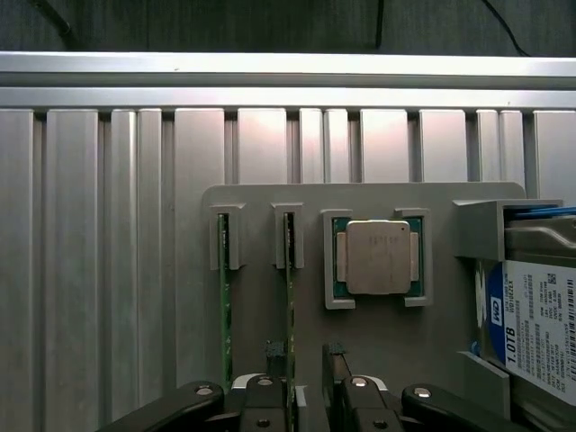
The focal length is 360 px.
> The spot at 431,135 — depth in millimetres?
It's roughly 233 millimeters from the lens.
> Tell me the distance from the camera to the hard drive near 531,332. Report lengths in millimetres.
That's 171 millimeters.
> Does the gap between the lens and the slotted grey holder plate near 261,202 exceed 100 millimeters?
yes
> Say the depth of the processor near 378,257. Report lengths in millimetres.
206 millimeters.
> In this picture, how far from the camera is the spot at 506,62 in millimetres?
239 millimeters or so.
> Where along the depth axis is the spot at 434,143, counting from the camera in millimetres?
233 millimeters or so.
